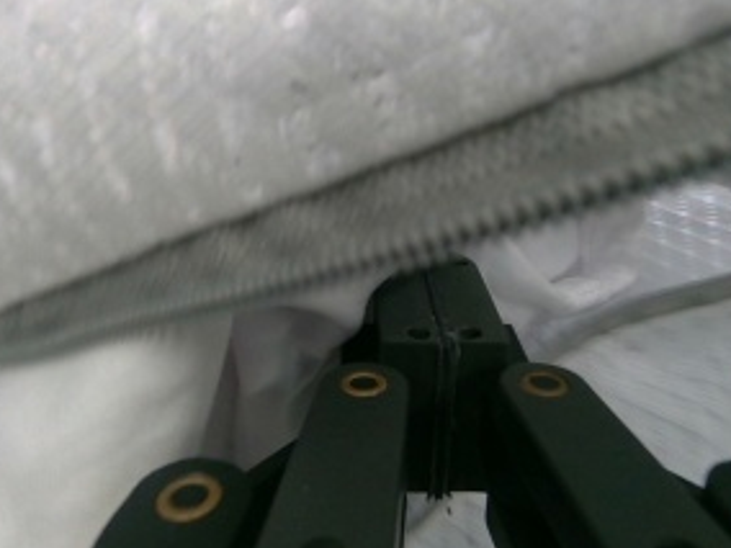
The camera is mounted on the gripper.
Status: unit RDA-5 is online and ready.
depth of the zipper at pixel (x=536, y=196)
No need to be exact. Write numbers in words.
Seven centimetres.

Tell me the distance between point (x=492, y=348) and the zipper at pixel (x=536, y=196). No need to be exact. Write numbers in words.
Two centimetres.

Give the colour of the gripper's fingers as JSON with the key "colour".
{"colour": "black"}

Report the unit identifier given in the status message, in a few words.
Unit RDA-5

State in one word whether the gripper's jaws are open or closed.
Closed

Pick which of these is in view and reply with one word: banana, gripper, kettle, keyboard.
Gripper

